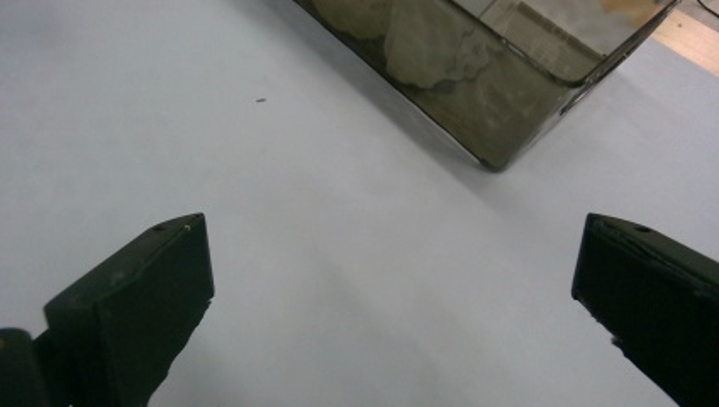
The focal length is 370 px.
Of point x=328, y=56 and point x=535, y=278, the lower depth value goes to point x=535, y=278.
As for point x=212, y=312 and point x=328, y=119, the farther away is point x=328, y=119.
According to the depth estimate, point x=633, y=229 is 76 mm from the camera.
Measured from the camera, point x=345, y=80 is 246 mm away.
